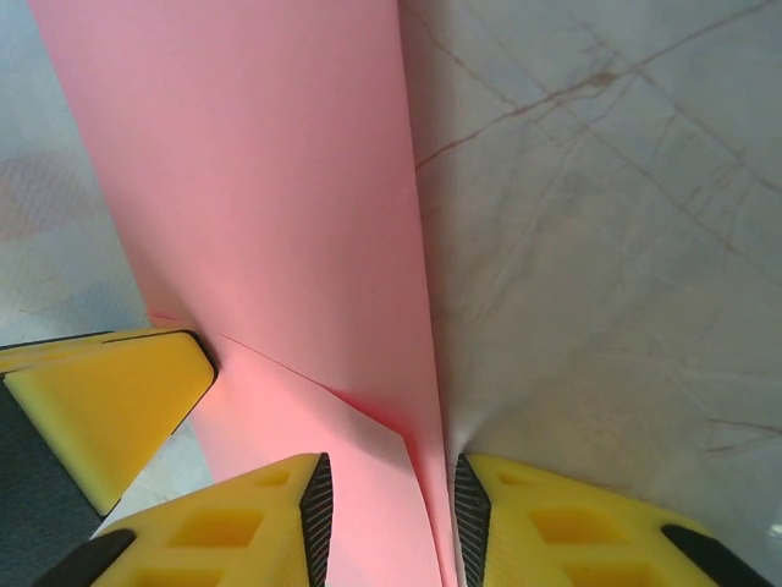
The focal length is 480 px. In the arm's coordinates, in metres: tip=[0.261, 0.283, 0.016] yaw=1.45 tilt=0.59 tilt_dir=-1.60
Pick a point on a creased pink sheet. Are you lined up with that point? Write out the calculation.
Creased pink sheet: pixel (242, 122)
Spot straight below the gripper: (409, 454)
Error right in the picture ≈ -0.033 m
Error up in the picture ≈ 0.063 m
Picture right, in the arm's axes = (cos(yaw), sin(yaw)) = (cos(1.45), sin(1.45)) = (0.121, 0.993)
Picture up, in the arm's axes = (-sin(yaw), cos(yaw)) = (-0.993, 0.121)
Move = error right × picture right + error up × picture up = -0.033 × (0.121, 0.993) + 0.063 × (-0.993, 0.121) = (-0.067, -0.025) m
Goal = tip + move = (0.261, 0.283) + (-0.067, -0.025) = (0.194, 0.258) m
Distance to move = √((-0.067)² + (-0.025)²) = 0.072 m
Lined up (within 0.02 m)? 0.072 ≥ 0.02, so no
